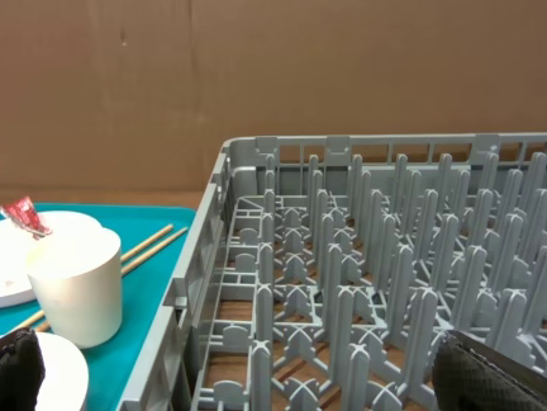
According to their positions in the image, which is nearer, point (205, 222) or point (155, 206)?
point (205, 222)

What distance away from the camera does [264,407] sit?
248 mm

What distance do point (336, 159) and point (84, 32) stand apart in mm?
398

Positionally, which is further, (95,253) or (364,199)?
(364,199)

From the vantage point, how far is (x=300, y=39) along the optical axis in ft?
1.800

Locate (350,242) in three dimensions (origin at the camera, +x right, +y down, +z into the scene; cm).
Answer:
(8.2, 4.0, 45.6)

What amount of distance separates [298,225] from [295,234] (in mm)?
45

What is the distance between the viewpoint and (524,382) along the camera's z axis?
72mm

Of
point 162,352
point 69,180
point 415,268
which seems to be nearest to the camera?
point 162,352

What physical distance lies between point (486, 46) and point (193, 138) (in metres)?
0.411

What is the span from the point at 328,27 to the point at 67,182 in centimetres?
47.7

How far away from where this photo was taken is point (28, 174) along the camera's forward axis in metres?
0.664

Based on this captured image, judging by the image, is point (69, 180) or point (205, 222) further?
point (69, 180)

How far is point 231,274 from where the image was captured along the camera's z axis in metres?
0.415

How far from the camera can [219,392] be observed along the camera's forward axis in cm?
28.2

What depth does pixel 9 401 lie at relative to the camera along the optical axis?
3.09 inches

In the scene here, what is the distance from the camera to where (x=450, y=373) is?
9.2cm

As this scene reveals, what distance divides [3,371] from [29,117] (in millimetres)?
662

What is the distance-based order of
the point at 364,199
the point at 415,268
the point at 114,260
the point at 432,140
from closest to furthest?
1. the point at 114,260
2. the point at 415,268
3. the point at 364,199
4. the point at 432,140

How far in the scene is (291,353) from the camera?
32.3 cm

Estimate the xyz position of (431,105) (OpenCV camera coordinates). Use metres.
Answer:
(0.212, -0.135, 0.576)

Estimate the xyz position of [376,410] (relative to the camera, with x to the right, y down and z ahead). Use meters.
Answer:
(0.065, 0.131, 0.269)

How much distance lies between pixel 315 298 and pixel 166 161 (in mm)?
356
